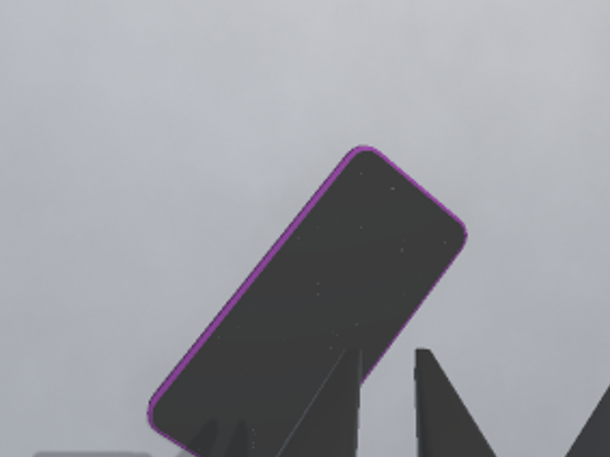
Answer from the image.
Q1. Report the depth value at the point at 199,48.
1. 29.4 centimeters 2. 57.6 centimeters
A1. 1

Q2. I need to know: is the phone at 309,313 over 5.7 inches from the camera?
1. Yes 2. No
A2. 1

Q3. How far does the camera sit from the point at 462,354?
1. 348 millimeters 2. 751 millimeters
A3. 1

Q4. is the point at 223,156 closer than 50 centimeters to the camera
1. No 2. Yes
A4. 2

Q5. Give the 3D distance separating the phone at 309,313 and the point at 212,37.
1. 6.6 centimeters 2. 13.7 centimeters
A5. 2

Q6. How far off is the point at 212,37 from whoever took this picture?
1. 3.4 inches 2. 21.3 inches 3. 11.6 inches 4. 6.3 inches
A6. 3

